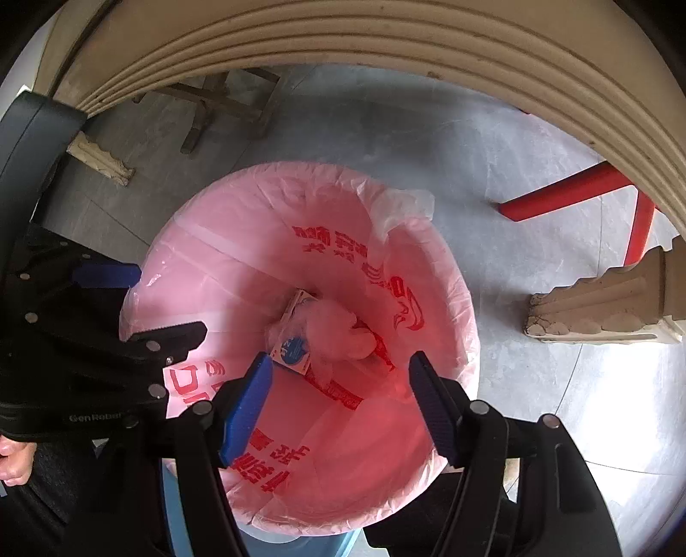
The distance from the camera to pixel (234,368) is 10.8 inches.
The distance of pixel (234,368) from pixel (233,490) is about 5.8 inches.
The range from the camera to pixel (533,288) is 13.9 inches.
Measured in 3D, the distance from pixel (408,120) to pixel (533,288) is 15.8 inches.
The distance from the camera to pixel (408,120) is 17.6 inches.
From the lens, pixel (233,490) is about 5.7 inches away.
